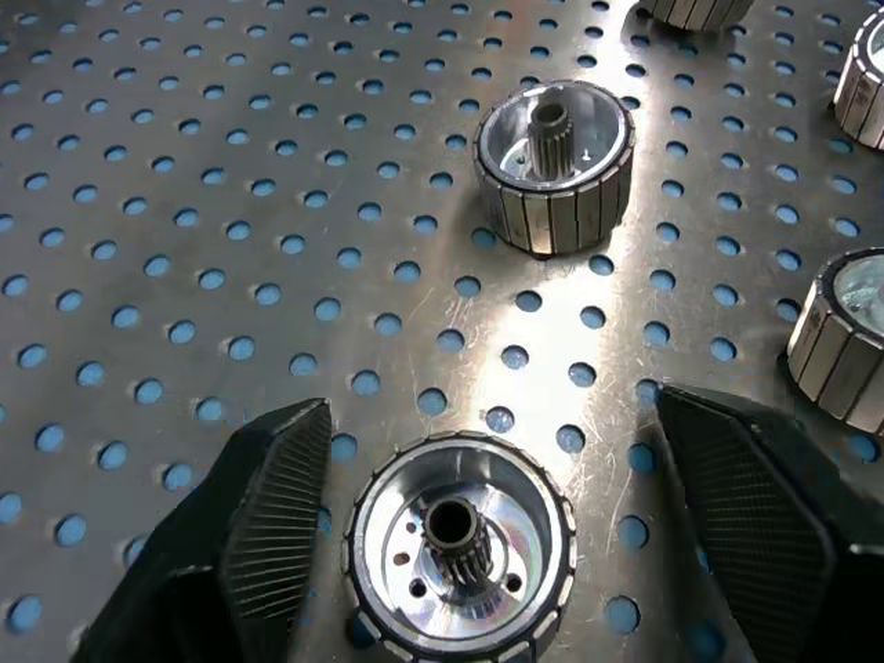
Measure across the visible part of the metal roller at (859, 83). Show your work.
Actual size ≈ 3.0 cm
Opposite edges: (859, 29), (859, 141)
Size in pixels = 141 - 29 = 112 px
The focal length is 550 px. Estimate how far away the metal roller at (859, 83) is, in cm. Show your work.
Distance = focal length * actual size / size in pixels = 550 * 3.0 / 112 = 14.7 cm
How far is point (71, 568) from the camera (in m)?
0.105
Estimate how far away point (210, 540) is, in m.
0.062
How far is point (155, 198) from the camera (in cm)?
15.2
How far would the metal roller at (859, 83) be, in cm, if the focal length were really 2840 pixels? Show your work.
Distance = focal length * actual size / size in pixels = 2840 * 3.0 / 112 = 76.1 cm
